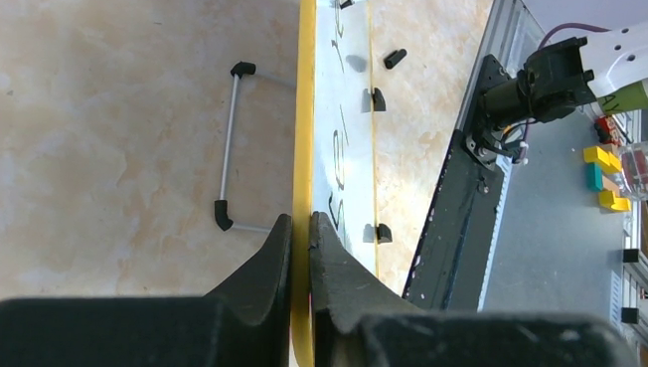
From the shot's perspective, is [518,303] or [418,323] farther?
[518,303]

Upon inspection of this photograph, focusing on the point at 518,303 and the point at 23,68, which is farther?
the point at 518,303

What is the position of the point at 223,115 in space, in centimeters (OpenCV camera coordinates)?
(-9.1, -6.0, 37.8)

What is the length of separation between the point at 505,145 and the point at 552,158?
169mm

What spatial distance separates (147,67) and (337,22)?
0.193m

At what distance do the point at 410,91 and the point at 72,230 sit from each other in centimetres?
42.0

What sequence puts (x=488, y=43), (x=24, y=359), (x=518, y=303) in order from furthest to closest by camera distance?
(x=488, y=43) > (x=518, y=303) > (x=24, y=359)

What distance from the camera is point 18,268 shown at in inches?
10.47

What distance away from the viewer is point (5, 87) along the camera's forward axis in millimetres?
278

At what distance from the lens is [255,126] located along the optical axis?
39.7cm

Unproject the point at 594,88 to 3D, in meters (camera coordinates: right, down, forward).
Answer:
(0.323, -0.114, 0.521)

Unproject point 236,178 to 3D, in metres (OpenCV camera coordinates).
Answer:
(-0.078, -0.005, 0.375)

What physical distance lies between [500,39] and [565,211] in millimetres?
315

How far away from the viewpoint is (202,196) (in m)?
0.352

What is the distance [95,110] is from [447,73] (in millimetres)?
477

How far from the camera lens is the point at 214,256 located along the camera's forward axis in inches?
13.78

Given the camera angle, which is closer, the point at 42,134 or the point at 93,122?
the point at 42,134

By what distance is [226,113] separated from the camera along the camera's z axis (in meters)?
0.381

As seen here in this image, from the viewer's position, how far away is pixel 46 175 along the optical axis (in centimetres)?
28.5

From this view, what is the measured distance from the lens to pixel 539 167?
0.728 m

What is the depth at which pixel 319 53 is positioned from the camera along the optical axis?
0.569 feet

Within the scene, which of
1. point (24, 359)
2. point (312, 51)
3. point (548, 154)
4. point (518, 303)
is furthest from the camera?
point (548, 154)

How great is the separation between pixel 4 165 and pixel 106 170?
6.3 cm
